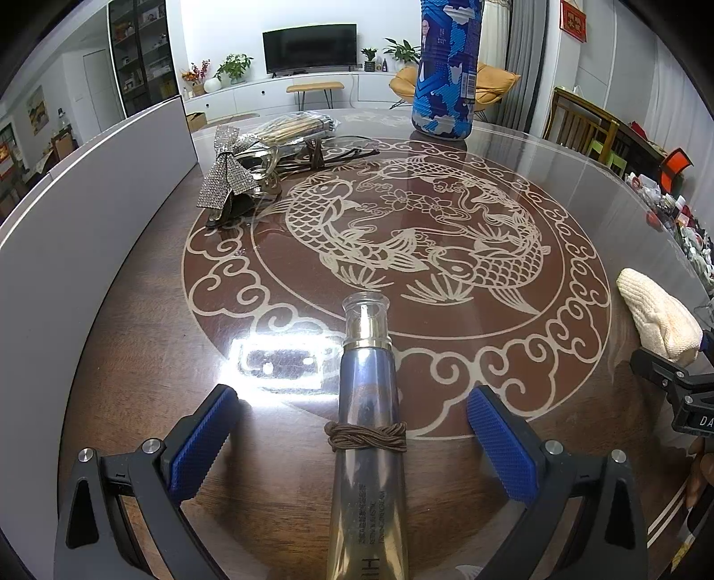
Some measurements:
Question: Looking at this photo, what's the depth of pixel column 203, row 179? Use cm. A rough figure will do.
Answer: Pixel column 203, row 179 sits about 26 cm away.

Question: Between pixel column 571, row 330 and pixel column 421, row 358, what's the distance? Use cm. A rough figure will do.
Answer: roughly 11 cm

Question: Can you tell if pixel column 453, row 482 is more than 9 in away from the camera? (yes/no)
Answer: No.

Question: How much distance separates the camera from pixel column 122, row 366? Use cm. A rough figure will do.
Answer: Pixel column 122, row 366 sits about 13 cm away.

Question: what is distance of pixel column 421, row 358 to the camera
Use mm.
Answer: Around 133 mm.

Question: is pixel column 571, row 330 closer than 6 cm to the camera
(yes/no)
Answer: No.

